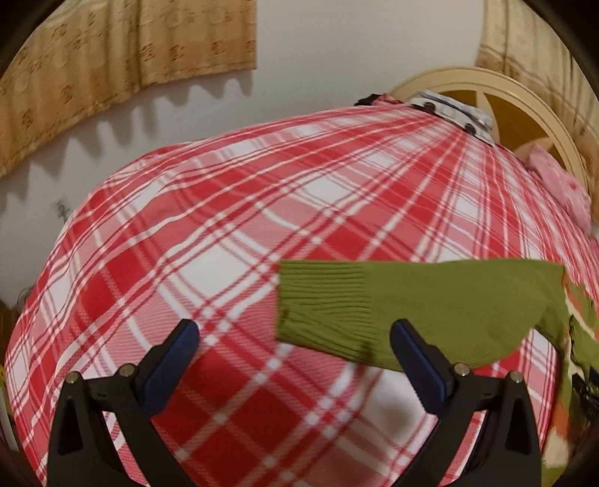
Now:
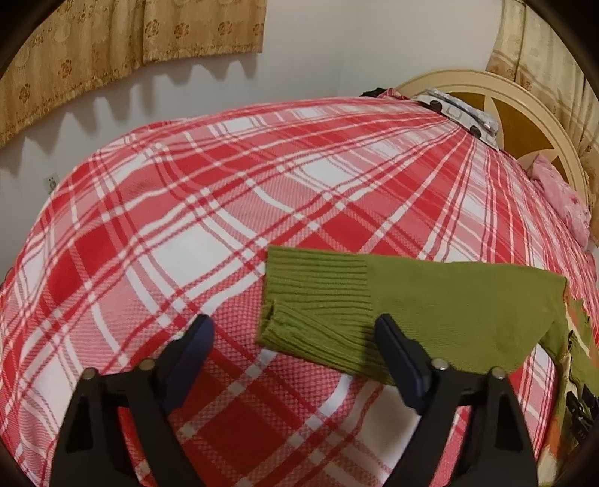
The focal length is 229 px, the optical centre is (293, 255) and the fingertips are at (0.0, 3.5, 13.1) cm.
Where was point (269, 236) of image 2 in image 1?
[280, 251]
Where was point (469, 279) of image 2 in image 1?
[462, 276]
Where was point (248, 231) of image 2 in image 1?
[262, 248]
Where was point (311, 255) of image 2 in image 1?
[316, 265]
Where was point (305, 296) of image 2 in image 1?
[313, 299]
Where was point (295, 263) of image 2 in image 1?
[303, 273]
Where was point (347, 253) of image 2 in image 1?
[347, 262]
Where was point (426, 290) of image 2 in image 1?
[418, 288]
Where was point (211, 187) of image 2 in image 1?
[225, 211]
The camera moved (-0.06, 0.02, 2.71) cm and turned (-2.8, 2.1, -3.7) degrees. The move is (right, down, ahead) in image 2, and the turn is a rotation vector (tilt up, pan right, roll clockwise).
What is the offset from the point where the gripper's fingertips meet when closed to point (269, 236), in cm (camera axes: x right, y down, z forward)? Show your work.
Match in image 1: (280, 251)
Lens distortion: small
With the camera's turn undone = (280, 251) rotated by (2.8, -2.1, 3.7) degrees = (272, 239)
Shift in x = 272 - 269 = 3 px, too small to triangulate
Estimated depth: about 15.2 cm
Right of the camera = (x - centre x) * depth / focal length = (269 - 293) * 15.2 / 229 = -1.6 cm
Down from the camera = (y - centre y) * depth / focal length = (236 - 255) * 15.2 / 229 = -1.3 cm
From the fingertips = (right, down, depth) - fingertips = (-1.6, -1.3, 15.2) - (0.0, 3.5, 13.1) = (-1.6, -4.8, 2.1) cm
If I closed now, would that point be between the fingertips? no
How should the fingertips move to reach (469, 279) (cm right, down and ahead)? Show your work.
Match in image 1: (462, 276)
Lens distortion: too large to triangulate
Estimated depth: about 14.8 cm
Right of the camera: about 14.7 cm
Down from the camera: about 2.0 cm
From the fingertips = (right, down, depth) - fingertips = (14.7, 2.0, 14.8) - (0.0, 3.5, 13.1) = (14.7, -1.5, 1.7) cm
If I closed now, would that point be between the fingertips? no
